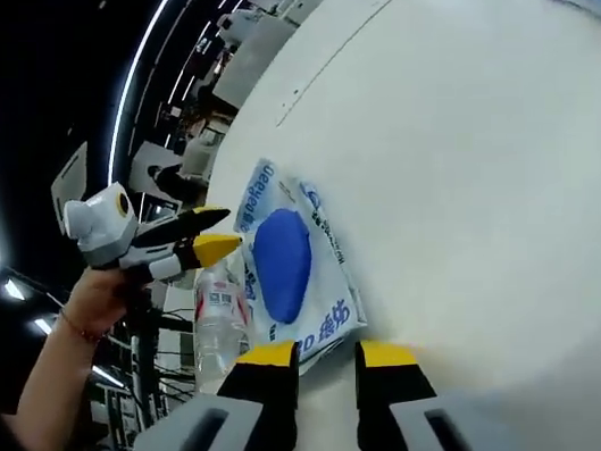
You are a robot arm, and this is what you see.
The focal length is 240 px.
**Question:** Depth-wise, the bottle at x=218, y=310 or the spot at x=317, y=370: which comes first? Answer in a sentence.
**Answer:** Weighing the bottle at x=218, y=310 against the spot at x=317, y=370 for camera distance, the nearer is the spot at x=317, y=370.

**Question:** Depth-wise, the spot at x=305, y=290 or the spot at x=194, y=181: which comes first? Answer in a sentence.
**Answer:** Weighing the spot at x=305, y=290 against the spot at x=194, y=181 for camera distance, the nearer is the spot at x=305, y=290.

**Question:** Depth-wise, the spot at x=381, y=277 or the spot at x=480, y=174: which comes first? Answer in a sentence.
**Answer:** Weighing the spot at x=381, y=277 against the spot at x=480, y=174 for camera distance, the nearer is the spot at x=480, y=174.

**Question:** Depth-wise, the spot at x=173, y=259 or the spot at x=382, y=192: which comes first? Answer in a sentence.
**Answer:** Weighing the spot at x=173, y=259 against the spot at x=382, y=192 for camera distance, the nearer is the spot at x=382, y=192.

**Question:** Give an estimate of the distance between the bottle at x=218, y=310 and the spot at x=305, y=290. [centimetres] Answer in a sentence.
**Answer:** Between the bottle at x=218, y=310 and the spot at x=305, y=290, the distance is 11.7 cm.

